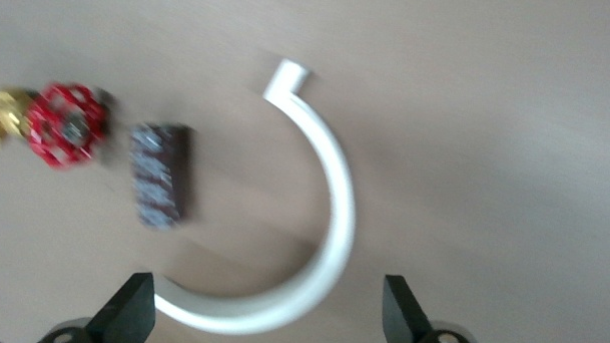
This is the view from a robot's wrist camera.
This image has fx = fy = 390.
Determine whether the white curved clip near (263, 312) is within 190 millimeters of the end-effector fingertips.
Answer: yes
